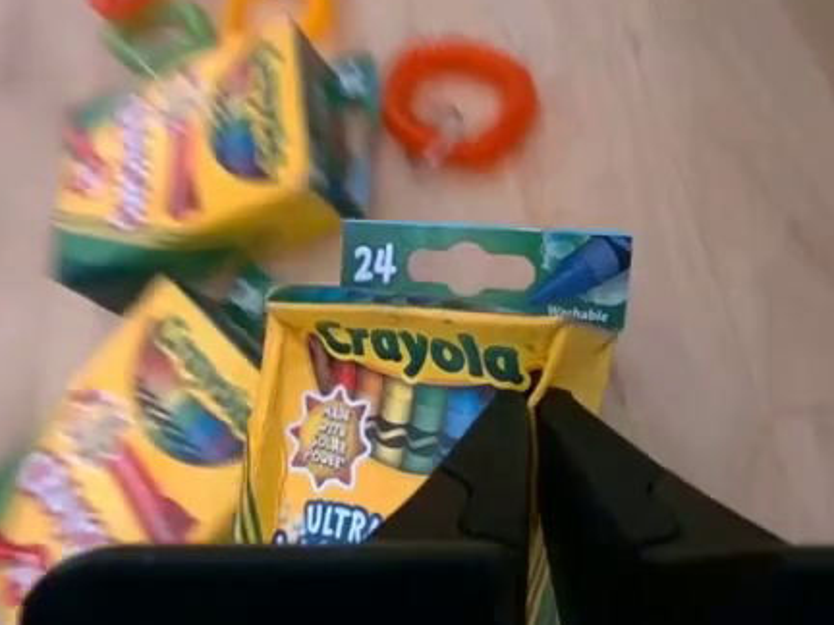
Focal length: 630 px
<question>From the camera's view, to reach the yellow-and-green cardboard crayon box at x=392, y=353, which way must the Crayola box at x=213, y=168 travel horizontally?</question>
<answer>right</answer>
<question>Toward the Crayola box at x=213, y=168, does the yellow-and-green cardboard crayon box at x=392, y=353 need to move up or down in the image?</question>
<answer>up</answer>
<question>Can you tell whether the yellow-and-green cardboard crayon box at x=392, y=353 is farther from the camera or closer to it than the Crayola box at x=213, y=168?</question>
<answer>closer</answer>
